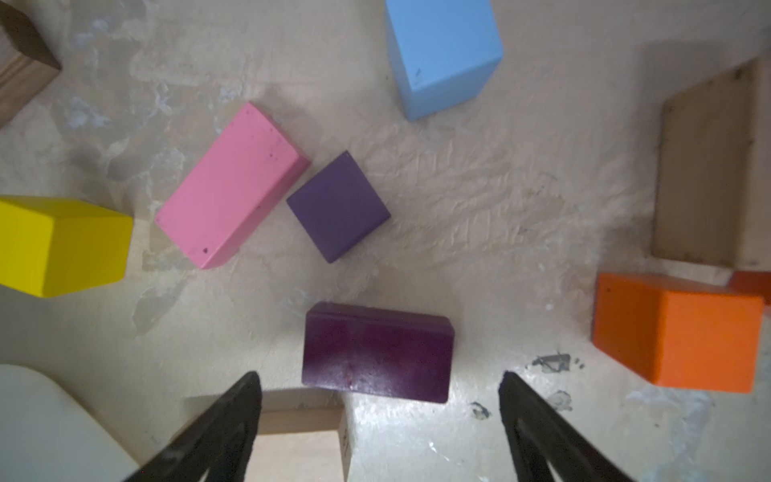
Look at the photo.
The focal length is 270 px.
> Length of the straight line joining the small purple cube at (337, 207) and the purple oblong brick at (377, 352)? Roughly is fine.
Around 2in, point to point.
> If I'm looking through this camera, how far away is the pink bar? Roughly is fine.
That's 4in.
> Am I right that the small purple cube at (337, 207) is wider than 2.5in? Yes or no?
no
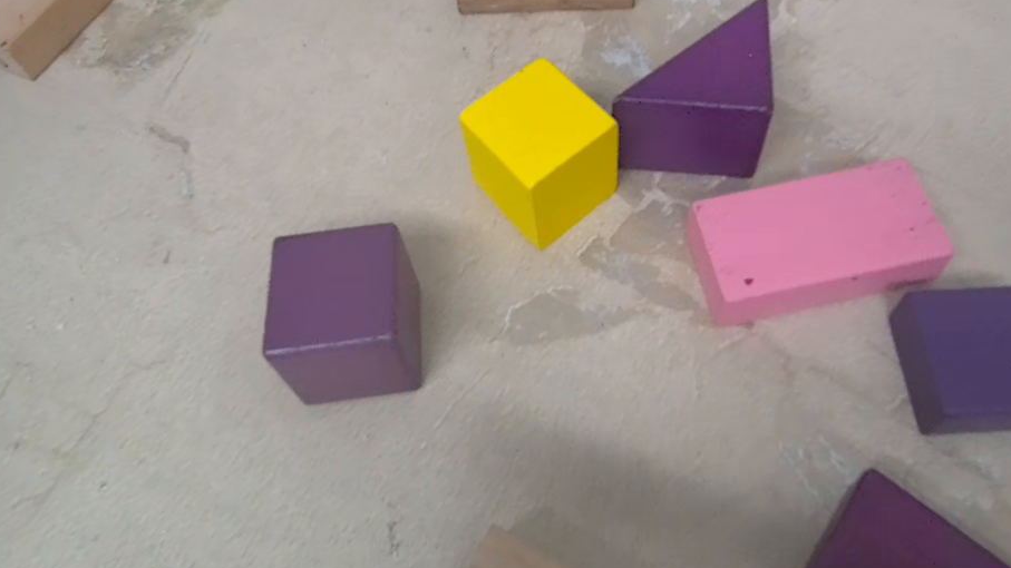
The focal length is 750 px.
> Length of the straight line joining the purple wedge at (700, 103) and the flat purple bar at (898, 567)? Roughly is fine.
Around 4in, point to point.
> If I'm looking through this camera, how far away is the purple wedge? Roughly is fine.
That's 8in.
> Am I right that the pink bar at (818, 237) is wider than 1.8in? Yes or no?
no
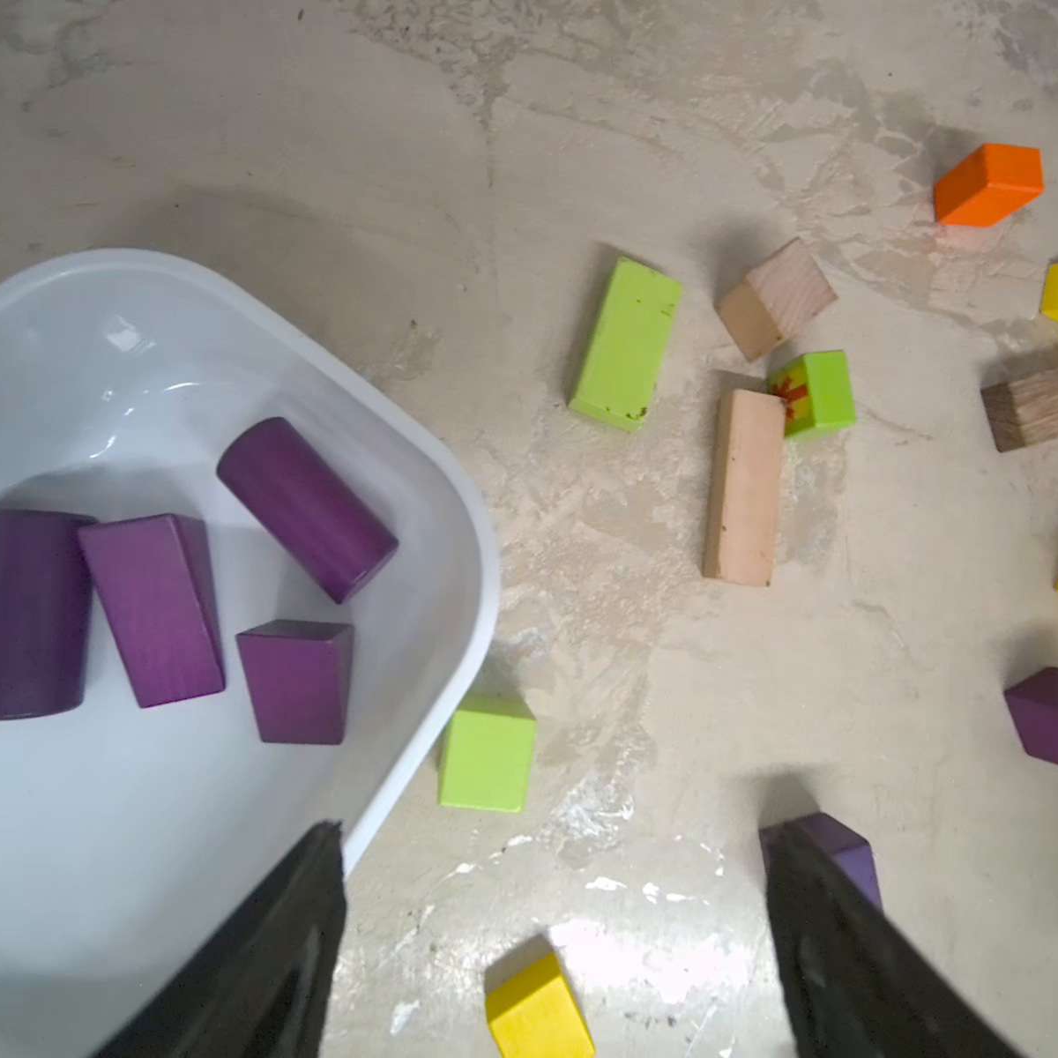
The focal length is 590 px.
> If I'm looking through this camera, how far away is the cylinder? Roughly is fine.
That's 8in.
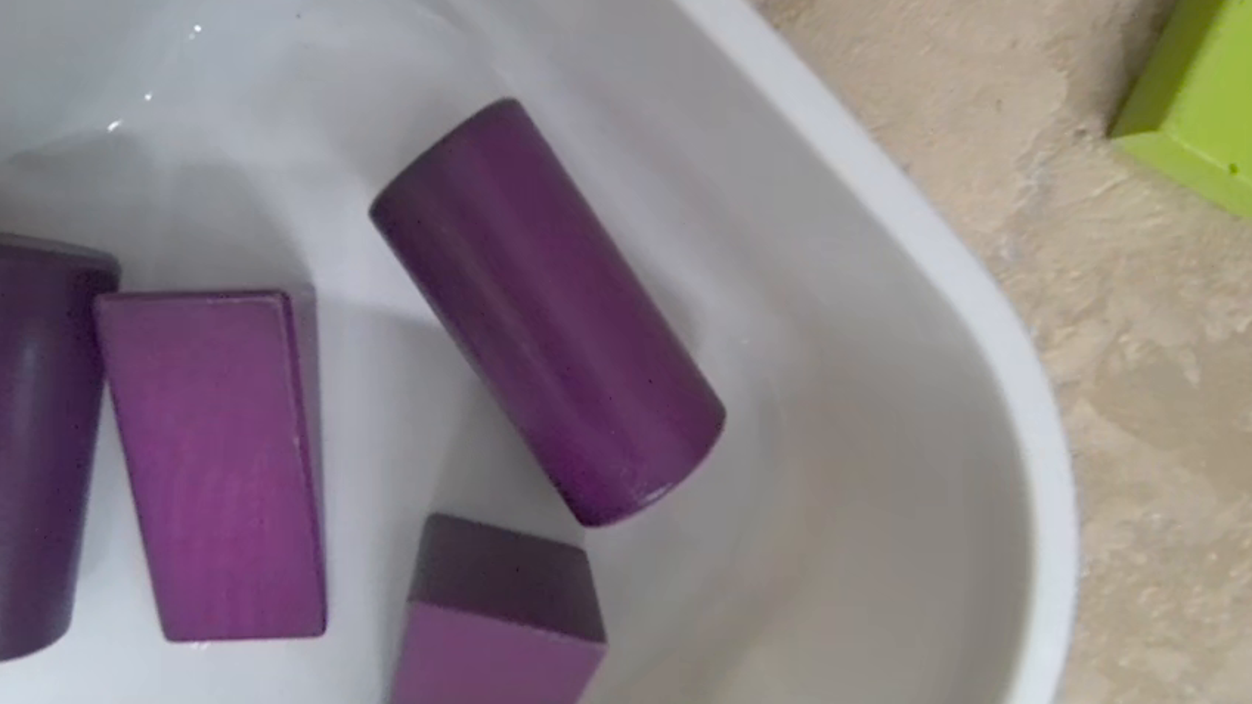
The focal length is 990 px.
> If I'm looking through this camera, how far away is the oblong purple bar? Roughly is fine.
That's 6in.
